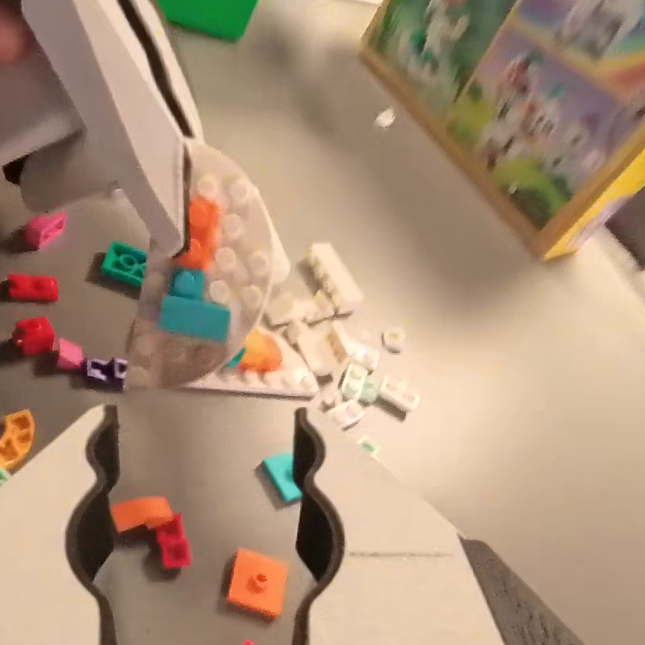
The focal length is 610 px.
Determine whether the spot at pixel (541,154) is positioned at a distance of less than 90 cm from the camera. yes
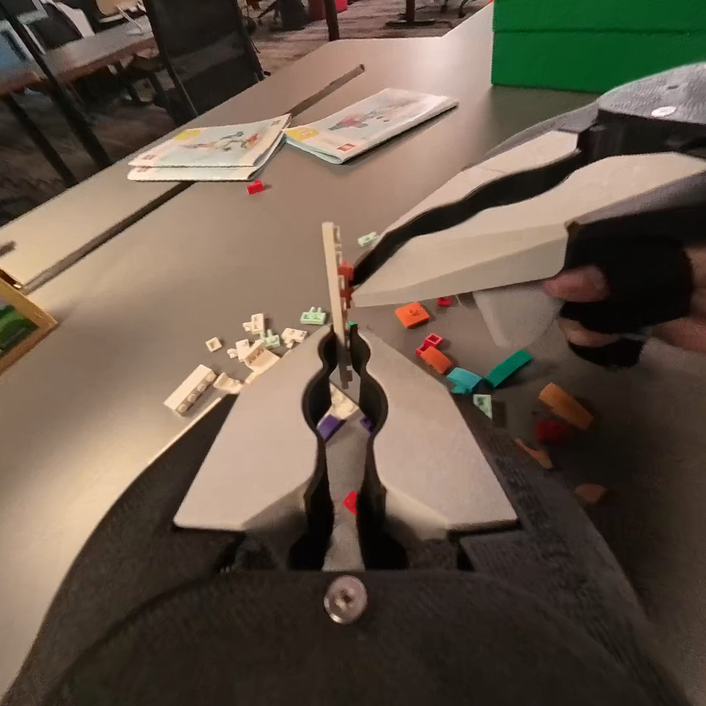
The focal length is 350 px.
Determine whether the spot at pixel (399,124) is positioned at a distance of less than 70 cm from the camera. yes
